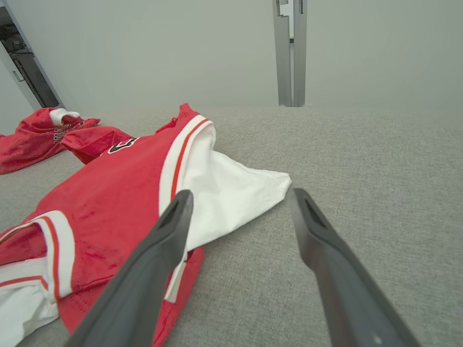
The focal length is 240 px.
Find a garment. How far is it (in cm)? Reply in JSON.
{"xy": [22, 148], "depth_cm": 36.1}
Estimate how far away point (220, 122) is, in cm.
38.4
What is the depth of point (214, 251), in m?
0.194
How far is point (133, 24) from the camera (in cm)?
73.9
